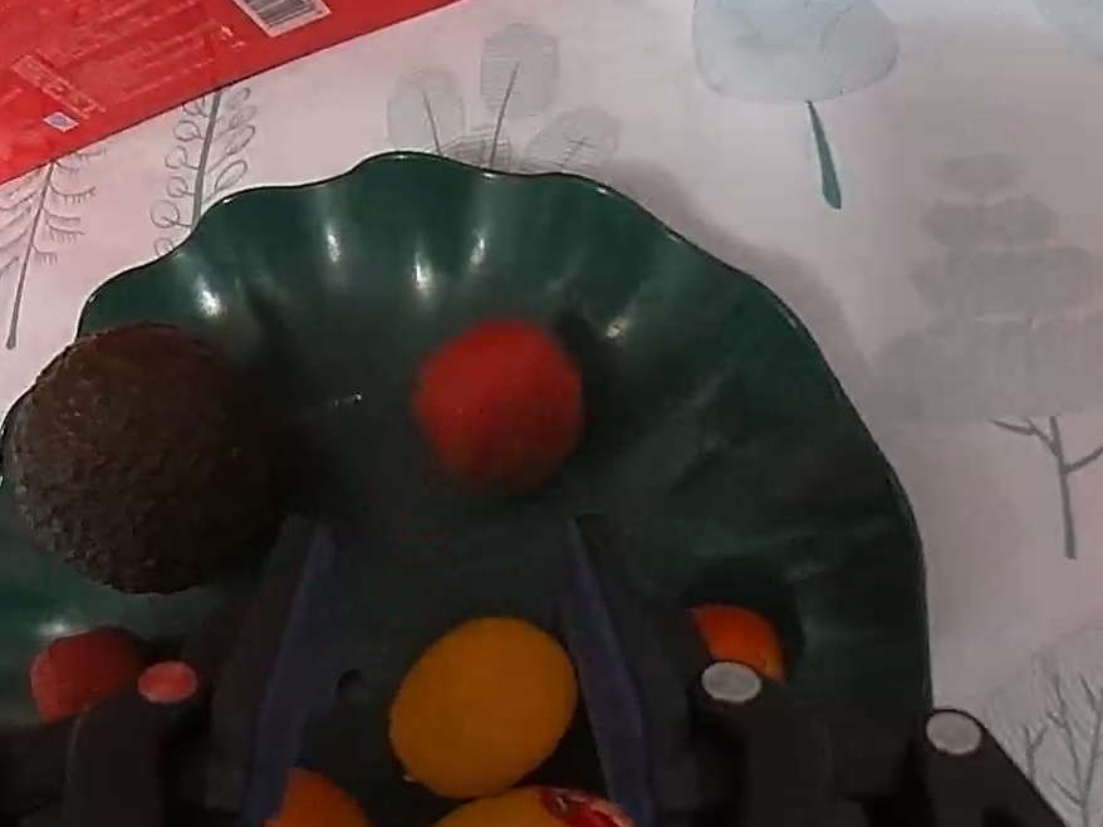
Using column numbers that increase to the right, is the column of the red tomato at (x=500, y=401) the bigger number compared with the dark avocado at (x=136, y=459)?
Answer: Yes.
From which side should air be blown at the dark green scalloped plate at (x=795, y=377) to move it away from the photo's middle, left or right?
Answer: Left.
To touch the dark avocado at (x=136, y=459) and then the red tomato at (x=500, y=401), should the gripper travel to the right or left?
Answer: Right.
With the camera held level facing south, which way from centre lies the dark green scalloped plate at (x=795, y=377), west or east?
Answer: West.
